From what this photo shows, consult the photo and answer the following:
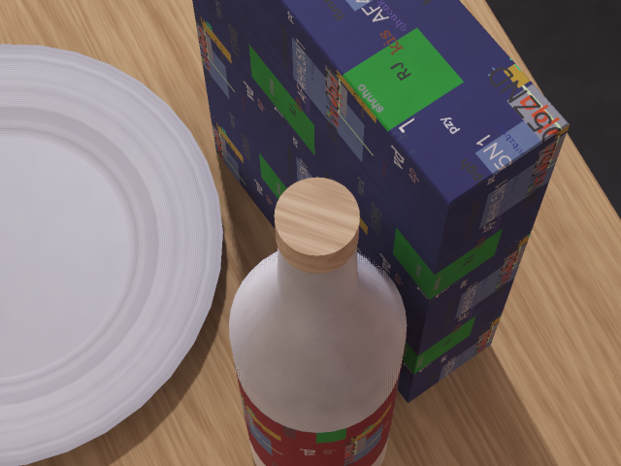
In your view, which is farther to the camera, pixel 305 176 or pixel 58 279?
pixel 58 279

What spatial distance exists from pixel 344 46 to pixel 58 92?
1.083ft

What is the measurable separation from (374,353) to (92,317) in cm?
26.6

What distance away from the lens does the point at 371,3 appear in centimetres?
55.4

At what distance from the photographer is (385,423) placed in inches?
26.09

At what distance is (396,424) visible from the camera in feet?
2.505

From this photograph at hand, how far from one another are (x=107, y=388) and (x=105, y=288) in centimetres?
6.3

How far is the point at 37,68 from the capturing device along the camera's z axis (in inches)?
32.87

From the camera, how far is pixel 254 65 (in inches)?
25.34

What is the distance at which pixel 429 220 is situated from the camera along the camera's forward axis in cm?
55.1

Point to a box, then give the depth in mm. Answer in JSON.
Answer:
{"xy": [396, 143], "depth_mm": 531}

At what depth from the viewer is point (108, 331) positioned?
2.557 feet

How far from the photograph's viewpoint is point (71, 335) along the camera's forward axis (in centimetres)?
78.1

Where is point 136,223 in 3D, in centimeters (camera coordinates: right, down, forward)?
(-10.2, -0.5, 80.6)

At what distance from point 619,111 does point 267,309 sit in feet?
4.086

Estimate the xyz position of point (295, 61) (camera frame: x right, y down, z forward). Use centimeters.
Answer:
(-0.6, -7.2, 58.5)

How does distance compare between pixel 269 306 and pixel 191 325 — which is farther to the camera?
pixel 191 325

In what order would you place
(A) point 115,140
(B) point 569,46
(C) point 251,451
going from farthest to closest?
(B) point 569,46 > (A) point 115,140 > (C) point 251,451
